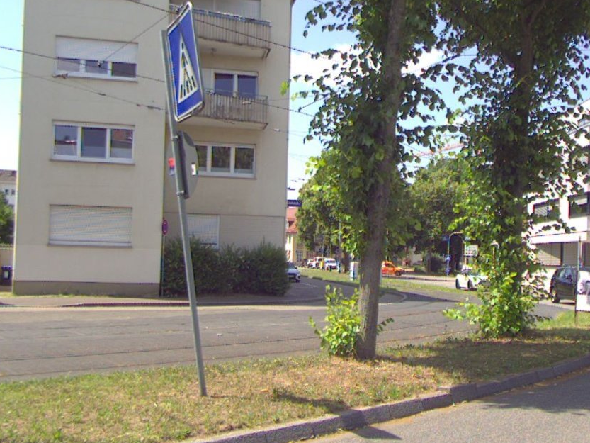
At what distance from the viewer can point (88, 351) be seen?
1095 cm

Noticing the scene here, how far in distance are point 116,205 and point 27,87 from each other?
202 inches

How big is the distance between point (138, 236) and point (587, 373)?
20.3m

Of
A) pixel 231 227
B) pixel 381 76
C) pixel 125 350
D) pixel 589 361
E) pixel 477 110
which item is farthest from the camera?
pixel 231 227

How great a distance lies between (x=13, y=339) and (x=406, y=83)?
25.2 ft

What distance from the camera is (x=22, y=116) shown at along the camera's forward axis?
25.8 meters

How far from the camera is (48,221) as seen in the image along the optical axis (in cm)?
2592

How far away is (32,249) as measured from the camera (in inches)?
1011

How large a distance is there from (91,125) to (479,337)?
19.0 m

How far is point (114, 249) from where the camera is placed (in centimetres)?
2619

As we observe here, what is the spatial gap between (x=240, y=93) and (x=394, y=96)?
20.3 meters

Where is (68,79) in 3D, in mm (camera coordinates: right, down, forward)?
(-8382, -5015, 26123)

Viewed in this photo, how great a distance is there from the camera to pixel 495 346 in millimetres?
10163

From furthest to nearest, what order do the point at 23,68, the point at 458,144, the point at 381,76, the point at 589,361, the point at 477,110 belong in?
the point at 23,68
the point at 458,144
the point at 477,110
the point at 589,361
the point at 381,76

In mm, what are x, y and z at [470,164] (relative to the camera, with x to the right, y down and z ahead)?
(3310, -1027, 13094)

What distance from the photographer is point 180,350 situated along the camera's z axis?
11.2m

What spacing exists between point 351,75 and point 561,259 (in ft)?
157

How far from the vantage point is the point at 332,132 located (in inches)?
346

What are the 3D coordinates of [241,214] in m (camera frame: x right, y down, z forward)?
(-2.30, -0.29, 29.96)

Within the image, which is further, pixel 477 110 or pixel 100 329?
pixel 100 329

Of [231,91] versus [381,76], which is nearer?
[381,76]

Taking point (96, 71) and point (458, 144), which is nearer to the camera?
point (458, 144)

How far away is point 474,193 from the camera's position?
12.4 meters
